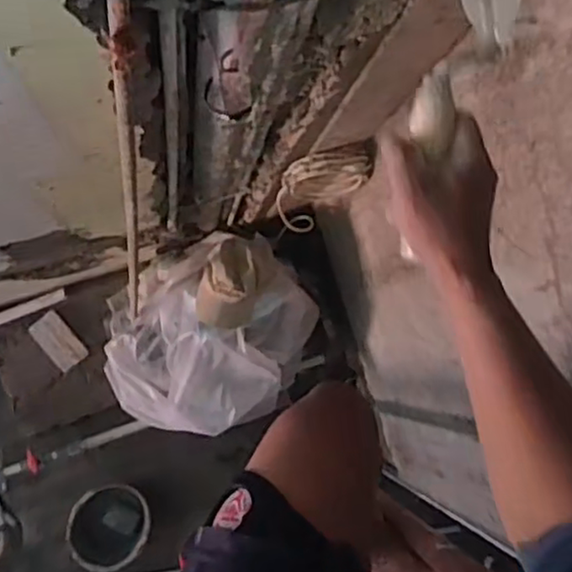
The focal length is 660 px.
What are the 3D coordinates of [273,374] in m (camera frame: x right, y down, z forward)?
(-0.036, 0.262, 1.954)

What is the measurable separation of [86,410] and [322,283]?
0.909 meters

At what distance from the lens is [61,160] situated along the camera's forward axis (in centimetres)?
100.6

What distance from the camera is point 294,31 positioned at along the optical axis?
83.4 cm

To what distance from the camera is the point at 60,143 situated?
93.5 centimetres

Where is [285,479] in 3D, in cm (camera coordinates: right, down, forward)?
(0.0, 18.9, 64.9)

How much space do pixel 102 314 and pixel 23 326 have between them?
0.246 meters

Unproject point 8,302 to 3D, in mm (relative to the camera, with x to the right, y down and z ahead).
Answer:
(-861, 51, 2062)

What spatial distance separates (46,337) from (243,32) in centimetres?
162.7

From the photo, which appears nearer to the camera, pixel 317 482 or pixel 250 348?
pixel 317 482

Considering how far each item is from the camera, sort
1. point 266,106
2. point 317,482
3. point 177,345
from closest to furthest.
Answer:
point 317,482 < point 266,106 < point 177,345

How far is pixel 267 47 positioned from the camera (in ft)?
2.785

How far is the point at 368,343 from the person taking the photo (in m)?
2.121

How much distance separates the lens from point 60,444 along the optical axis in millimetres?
2265

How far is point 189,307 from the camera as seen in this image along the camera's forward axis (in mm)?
1797

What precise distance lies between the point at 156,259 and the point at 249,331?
58.0 cm

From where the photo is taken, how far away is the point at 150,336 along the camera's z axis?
5.893ft

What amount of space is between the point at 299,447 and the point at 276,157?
894 millimetres

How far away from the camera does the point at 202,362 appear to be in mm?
1804

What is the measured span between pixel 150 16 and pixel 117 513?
1.831 metres

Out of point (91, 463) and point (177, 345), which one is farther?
point (91, 463)

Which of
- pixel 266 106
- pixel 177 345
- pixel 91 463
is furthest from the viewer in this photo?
pixel 91 463

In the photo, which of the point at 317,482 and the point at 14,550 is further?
the point at 14,550
